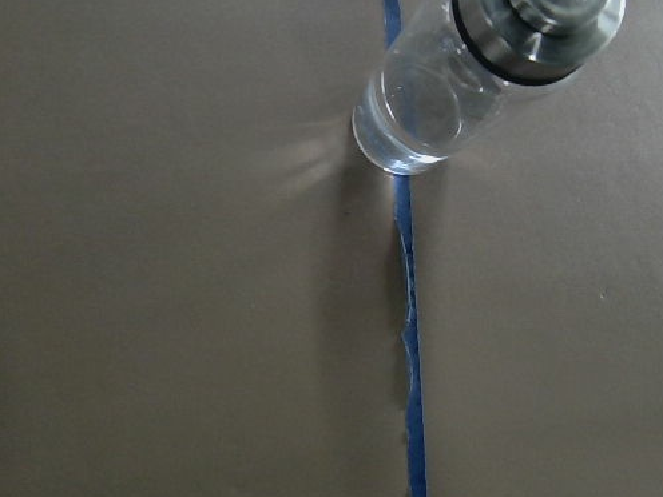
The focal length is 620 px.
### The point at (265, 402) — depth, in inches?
12.9 in from the camera.

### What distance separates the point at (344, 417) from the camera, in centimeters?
About 33.5 cm from the camera.

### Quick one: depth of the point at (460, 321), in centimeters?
It's about 34.9 cm away.

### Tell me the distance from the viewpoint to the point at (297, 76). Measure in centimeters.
The depth is 33.6 cm.

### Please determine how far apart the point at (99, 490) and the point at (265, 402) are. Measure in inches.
Somewhere around 3.5 in.

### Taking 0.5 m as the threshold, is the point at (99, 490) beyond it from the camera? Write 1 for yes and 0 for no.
0

